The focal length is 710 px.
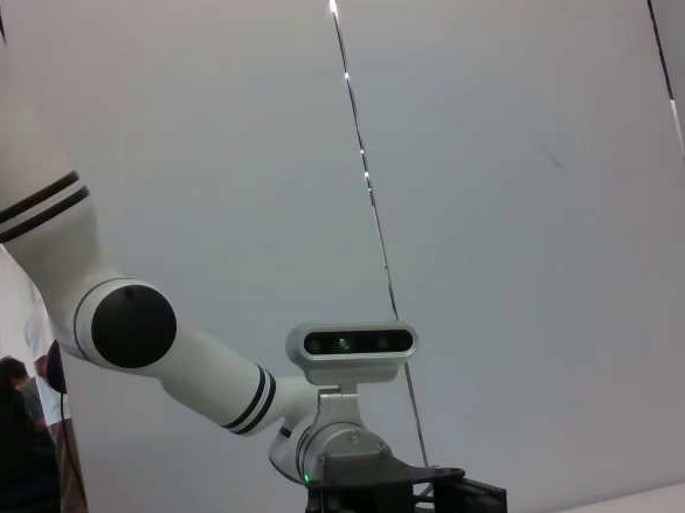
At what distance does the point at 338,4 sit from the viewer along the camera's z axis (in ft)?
2.80

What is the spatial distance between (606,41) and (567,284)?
30.7 cm

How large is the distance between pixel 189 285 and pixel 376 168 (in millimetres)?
261

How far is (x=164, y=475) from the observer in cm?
81.1

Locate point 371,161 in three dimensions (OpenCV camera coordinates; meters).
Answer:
(0.034, -0.114, 0.851)

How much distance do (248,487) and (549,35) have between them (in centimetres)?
65.4

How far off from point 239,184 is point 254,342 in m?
0.19

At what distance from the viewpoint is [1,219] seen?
457mm

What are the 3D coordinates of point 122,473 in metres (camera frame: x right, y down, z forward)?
(-0.248, 0.245, 0.806)

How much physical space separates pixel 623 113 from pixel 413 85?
0.878 feet

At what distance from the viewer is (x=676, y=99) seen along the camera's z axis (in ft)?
2.89

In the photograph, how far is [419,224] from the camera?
853mm

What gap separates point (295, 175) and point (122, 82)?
0.22 m

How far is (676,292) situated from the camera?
2.878ft

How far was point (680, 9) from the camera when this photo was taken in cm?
85.4

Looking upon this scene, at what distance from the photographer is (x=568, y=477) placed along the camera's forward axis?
33.74 inches

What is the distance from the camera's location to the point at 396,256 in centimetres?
84.8

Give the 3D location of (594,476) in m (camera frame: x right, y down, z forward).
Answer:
(0.307, 0.268, 0.861)
